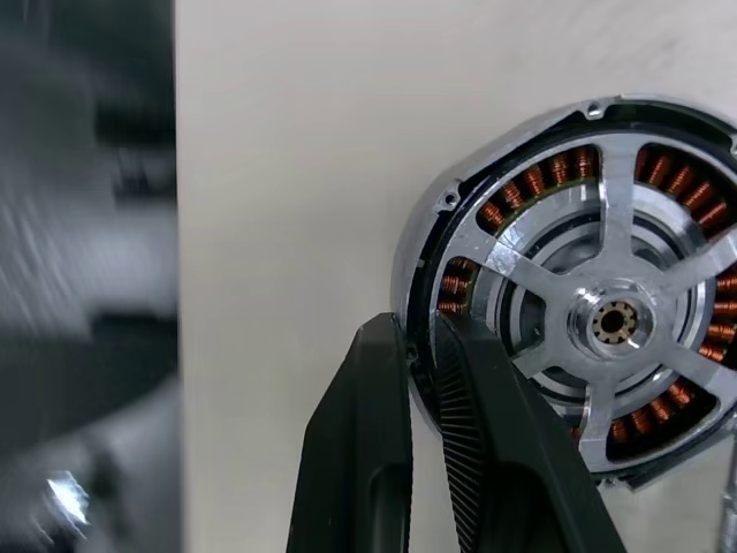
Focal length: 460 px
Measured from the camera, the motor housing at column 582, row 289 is 9.1 cm away.
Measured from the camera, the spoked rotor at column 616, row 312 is 9.1 cm away.
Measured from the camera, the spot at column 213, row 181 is 11.8 cm away.
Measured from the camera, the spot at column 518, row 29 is 12.2 cm away.
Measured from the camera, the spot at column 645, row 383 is 9.6 cm away.
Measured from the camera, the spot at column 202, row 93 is 11.5 cm away.
